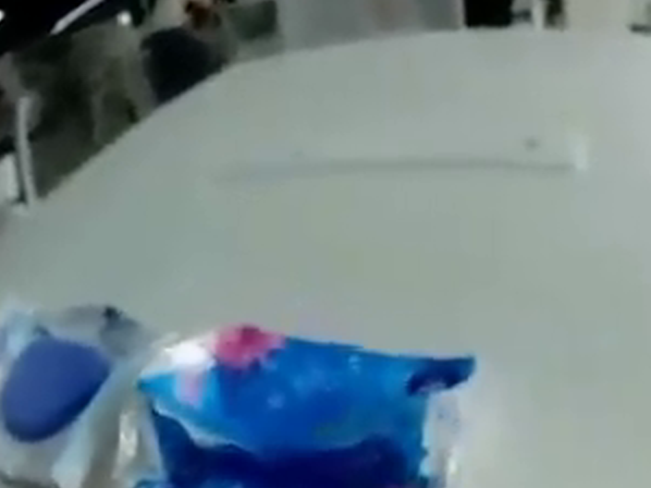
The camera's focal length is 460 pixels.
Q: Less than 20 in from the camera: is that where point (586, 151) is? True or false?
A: true
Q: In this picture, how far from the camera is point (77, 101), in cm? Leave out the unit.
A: 393.6
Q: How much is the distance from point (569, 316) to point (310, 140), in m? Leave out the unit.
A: 0.320
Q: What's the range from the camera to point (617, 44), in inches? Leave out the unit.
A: 23.4
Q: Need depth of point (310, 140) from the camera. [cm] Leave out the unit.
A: 44.9
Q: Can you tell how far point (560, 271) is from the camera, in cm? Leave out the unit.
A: 21.2
